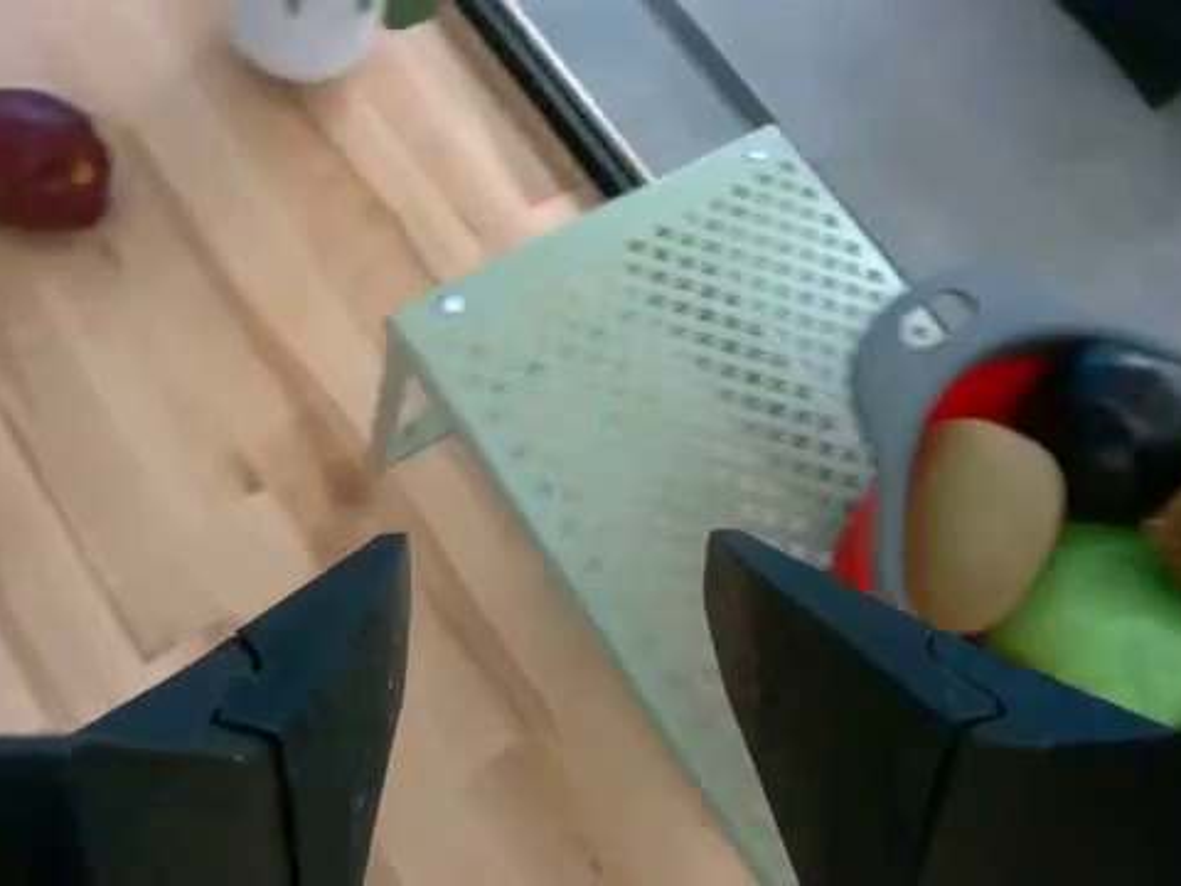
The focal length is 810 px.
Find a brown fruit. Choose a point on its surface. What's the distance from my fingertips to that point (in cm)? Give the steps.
Where the fingertips would meet: pixel (579, 572), depth ≈ 10.9 cm
Brown fruit: pixel (8, 148), depth ≈ 37.0 cm
Forward = object depth - fingertip depth = 37.0 - 10.9 = 26.1 cm
Right of the fingertips ≈ -24.0 cm
Down from the fingertips ≈ -15.2 cm
Straight-line distance = √(forward² + right² + down²) = √(26.1² + (-24.0)² + (-15.2)²) = 38.6 cm
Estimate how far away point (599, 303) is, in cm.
32.1
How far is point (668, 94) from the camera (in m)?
1.769
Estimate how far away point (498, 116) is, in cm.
51.3
